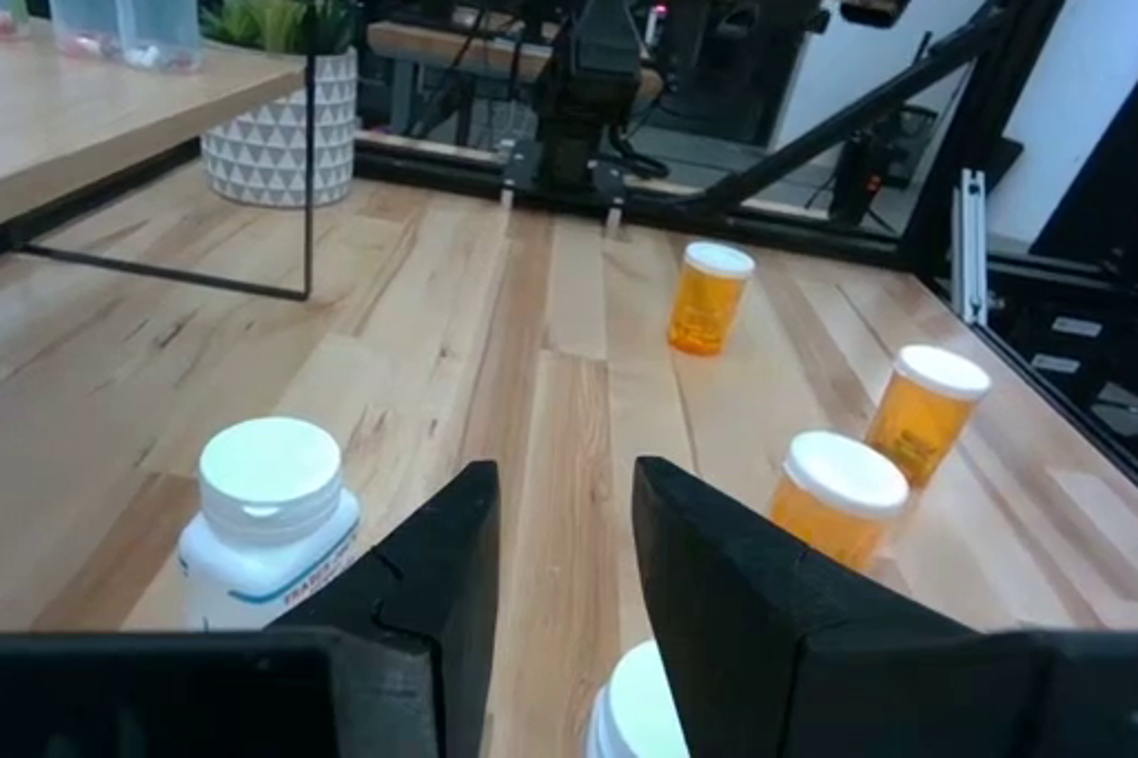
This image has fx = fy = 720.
Prompt: Which vertical line of a 3x3 composition grid lies farther from the white bottle at (267, 539): left or right?
A. left
B. right
Response: B

Prompt: I want a half-size crop that excludes the potted plant at (258, 7). Which half do I discard, left or right?
A. left
B. right
Response: A

Prompt: Someone says the white cap at (844, 473) is farther from the camera than the potted plant at (258, 7). Are they right?
A. no
B. yes
Response: A

Prompt: With the camera turned upside down around its lens axis, which side of the white bottle at (267, 539) would the white cap at (844, 473) be on, right or left?
A. left
B. right
Response: A

Prompt: If this photo were flipped upside down, would the white cap at (844, 473) appear above the potted plant at (258, 7)?
A. yes
B. no
Response: A

Prompt: Looking from the camera, where would a wedge on the white cap at (844, 473) stop it from drifting sideways into the potted plant at (258, 7), left or right?
A. right
B. left
Response: B

